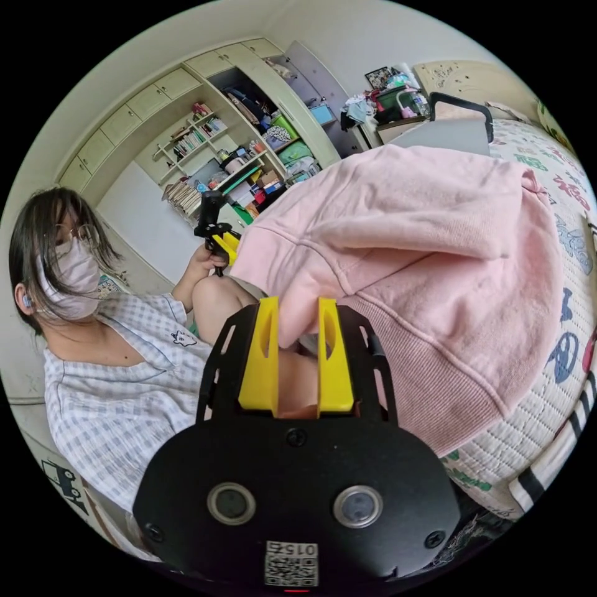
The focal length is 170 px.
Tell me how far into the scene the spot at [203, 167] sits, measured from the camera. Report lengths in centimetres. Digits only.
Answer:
174.5
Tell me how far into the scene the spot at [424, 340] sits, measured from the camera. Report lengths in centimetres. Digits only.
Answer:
11.0
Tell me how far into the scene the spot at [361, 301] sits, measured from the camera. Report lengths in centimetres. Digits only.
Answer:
16.1
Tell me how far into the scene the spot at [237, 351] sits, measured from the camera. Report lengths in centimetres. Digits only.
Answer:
7.8
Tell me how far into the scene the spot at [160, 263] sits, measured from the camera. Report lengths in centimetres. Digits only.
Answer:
218.7
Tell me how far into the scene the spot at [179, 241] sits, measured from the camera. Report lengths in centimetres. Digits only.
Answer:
217.9
